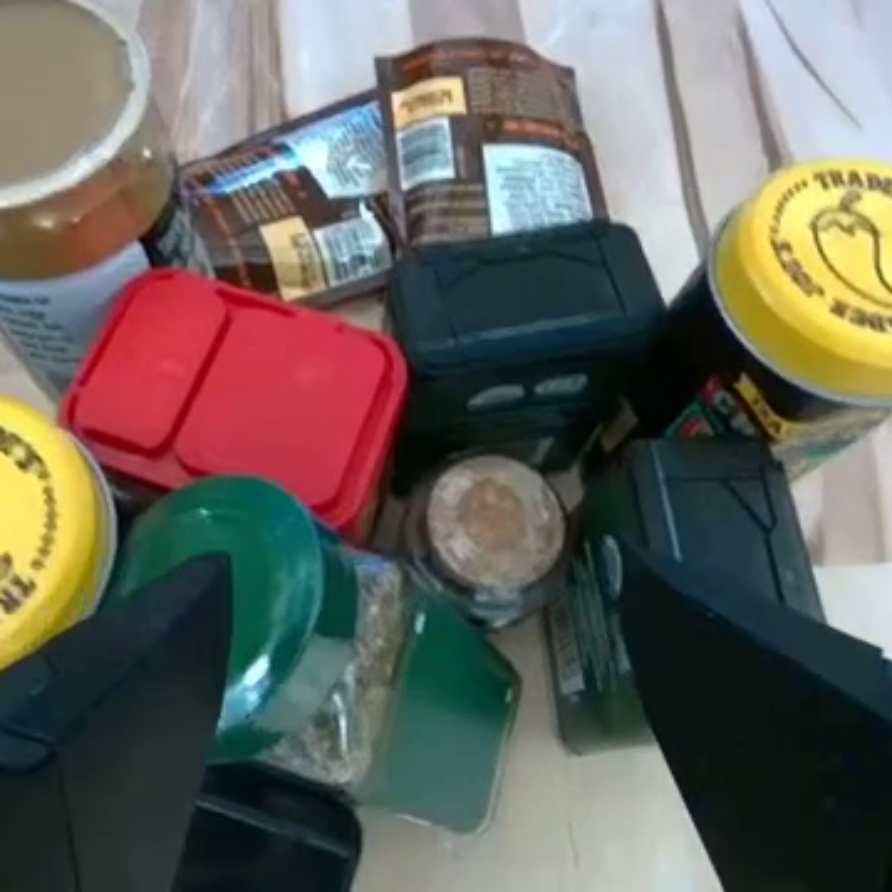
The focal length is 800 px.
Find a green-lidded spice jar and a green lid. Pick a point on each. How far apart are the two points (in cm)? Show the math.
Green-lidded spice jar: pixel (370, 685), depth ≈ 13.3 cm
Green lid: pixel (234, 516), depth ≈ 12.4 cm
Gap across the image ≈ 3.6 cm
Depth gap = 13.3 − 12.4 = 0.9 cm
Straight-line distance = √(gap across the image² + depth gap²) = √(3.6² + 0.9²) = 3.7 cm
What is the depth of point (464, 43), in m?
0.280
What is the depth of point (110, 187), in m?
0.153
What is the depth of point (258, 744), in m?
0.120
